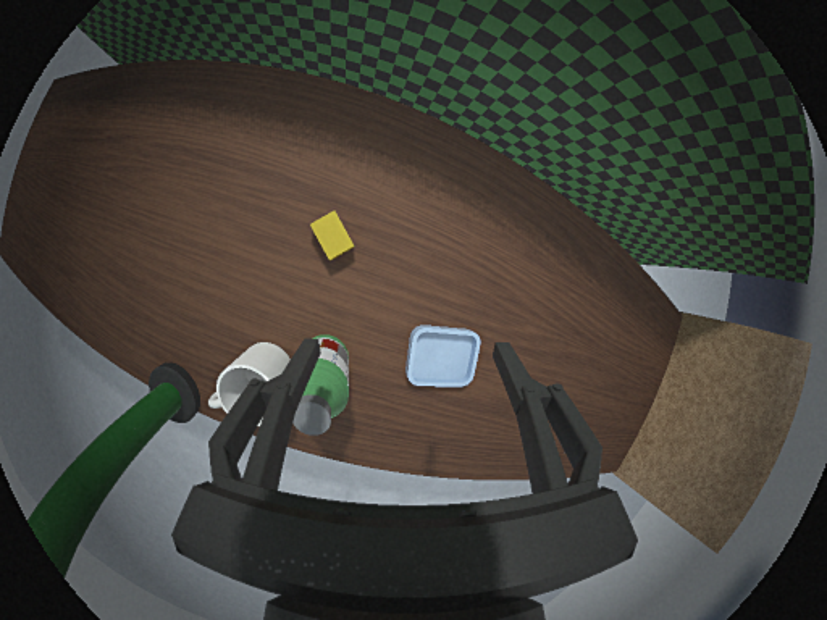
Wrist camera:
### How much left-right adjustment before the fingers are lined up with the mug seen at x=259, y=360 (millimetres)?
Left 155 millimeters.

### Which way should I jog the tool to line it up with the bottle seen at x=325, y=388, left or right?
Left.

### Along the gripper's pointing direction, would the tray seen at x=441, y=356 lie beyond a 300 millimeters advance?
No.

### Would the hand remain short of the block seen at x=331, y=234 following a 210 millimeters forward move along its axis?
No.

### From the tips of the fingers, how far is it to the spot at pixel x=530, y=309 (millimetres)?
290 millimeters.

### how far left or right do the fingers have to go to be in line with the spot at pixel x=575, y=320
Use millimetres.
Right 281 millimeters.

